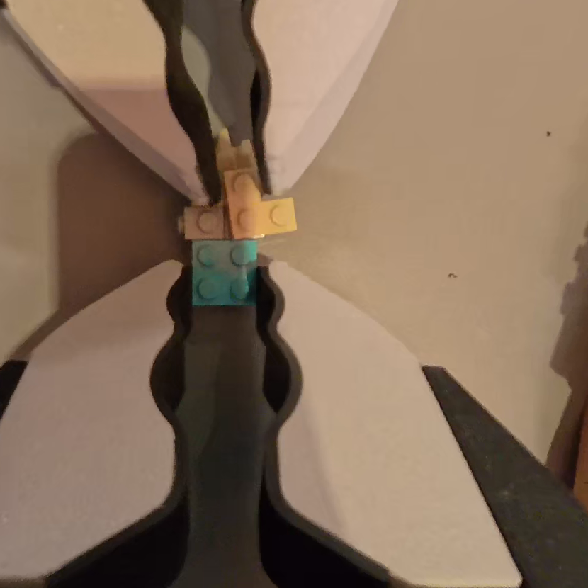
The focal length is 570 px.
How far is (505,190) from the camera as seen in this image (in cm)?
16.9

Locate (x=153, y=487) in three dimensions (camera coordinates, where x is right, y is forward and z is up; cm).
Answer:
(-1.8, 7.1, -2.5)

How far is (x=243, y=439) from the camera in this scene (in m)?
0.153

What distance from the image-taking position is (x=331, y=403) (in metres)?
0.088

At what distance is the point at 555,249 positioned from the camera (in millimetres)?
170

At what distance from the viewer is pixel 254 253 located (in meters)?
0.141

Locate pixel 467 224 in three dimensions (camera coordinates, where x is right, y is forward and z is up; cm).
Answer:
(4.7, 16.7, 1.9)

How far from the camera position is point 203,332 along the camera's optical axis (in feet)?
0.503

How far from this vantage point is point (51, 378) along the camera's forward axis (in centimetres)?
8.6

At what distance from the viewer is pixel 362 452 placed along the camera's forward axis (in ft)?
0.264

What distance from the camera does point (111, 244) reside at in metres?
0.151
